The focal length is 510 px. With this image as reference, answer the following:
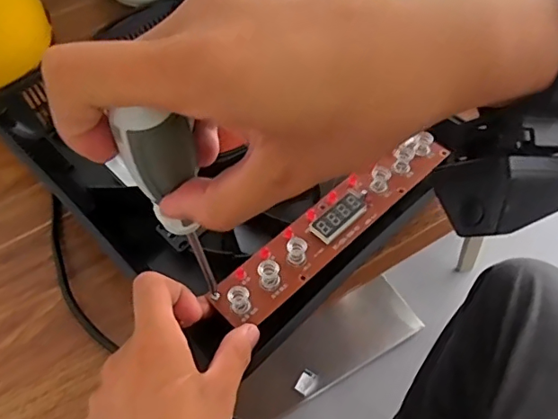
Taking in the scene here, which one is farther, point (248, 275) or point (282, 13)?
point (248, 275)

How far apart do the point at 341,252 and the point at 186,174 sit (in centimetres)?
17.8

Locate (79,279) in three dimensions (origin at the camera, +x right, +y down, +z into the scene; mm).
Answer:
(-159, 56, 399)

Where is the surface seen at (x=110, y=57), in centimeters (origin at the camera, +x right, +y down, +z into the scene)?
(-5.0, -4.5, 14.8)

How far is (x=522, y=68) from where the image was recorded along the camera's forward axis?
17.0 centimetres

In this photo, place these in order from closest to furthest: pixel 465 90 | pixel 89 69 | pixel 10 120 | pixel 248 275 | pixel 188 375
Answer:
pixel 89 69
pixel 465 90
pixel 188 375
pixel 248 275
pixel 10 120

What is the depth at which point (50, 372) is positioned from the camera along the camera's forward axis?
35.0 cm

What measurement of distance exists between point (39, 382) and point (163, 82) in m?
0.283

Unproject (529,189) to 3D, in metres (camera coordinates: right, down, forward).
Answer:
(0.094, -0.008, 0.194)

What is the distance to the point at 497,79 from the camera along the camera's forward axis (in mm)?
170

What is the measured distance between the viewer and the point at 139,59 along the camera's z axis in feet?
0.484

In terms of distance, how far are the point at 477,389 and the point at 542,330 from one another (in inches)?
4.87

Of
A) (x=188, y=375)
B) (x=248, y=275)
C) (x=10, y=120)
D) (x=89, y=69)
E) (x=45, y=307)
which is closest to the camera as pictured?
(x=89, y=69)

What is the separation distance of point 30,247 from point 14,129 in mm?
120

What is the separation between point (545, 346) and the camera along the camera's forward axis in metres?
0.542

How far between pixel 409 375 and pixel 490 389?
46.7 centimetres

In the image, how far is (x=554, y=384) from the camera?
0.509m

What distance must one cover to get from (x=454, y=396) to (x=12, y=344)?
1.713ft

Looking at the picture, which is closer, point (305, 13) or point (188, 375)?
point (305, 13)

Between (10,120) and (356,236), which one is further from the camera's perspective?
(10,120)

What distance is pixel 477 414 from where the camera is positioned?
2.064 feet

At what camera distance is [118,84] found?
14.7cm

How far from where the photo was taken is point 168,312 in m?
0.266
